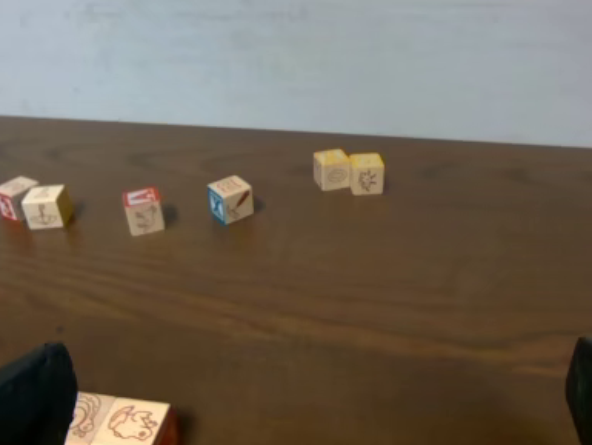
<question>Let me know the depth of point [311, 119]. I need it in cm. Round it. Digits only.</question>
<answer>60</answer>
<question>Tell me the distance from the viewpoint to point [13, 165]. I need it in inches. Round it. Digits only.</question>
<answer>22</answer>
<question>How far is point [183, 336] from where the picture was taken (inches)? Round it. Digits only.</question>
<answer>13</answer>
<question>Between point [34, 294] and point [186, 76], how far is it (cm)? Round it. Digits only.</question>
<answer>33</answer>
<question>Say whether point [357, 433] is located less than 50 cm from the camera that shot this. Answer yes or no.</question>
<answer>yes</answer>
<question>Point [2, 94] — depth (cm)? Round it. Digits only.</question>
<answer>70</answer>
